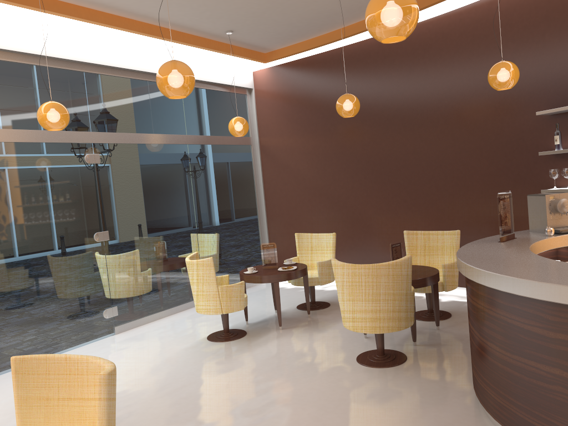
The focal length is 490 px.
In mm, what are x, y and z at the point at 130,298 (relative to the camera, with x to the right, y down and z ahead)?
(-2072, 1158, 6644)

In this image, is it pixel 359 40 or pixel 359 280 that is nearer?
pixel 359 280

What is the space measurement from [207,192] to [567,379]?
19.9ft

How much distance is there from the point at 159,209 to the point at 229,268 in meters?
1.75

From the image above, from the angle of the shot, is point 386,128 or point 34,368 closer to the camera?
point 34,368

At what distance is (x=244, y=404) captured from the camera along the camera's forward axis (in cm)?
399

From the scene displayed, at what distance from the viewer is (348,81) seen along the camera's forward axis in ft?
25.2

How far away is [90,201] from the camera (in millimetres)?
6217

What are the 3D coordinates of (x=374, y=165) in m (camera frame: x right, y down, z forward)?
(1.39, -0.74, 7.55)

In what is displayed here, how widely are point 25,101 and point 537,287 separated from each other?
18.0 feet

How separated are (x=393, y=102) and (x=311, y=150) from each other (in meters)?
1.64

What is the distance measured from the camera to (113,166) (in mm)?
6520

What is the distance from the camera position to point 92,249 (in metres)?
6.21

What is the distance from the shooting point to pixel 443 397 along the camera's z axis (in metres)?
3.78

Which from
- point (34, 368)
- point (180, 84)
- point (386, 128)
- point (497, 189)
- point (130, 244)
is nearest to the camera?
point (34, 368)

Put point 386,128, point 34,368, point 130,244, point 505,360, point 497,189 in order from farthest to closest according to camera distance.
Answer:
point 386,128, point 130,244, point 497,189, point 505,360, point 34,368

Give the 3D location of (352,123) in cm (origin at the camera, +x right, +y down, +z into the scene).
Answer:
(108, -140, 773)

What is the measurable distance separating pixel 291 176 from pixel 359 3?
10.2 ft

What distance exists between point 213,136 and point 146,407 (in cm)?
488

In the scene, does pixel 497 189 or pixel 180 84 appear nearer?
pixel 180 84

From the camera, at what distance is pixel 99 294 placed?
6.27 meters

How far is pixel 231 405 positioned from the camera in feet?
13.1

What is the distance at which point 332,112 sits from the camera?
7.93m
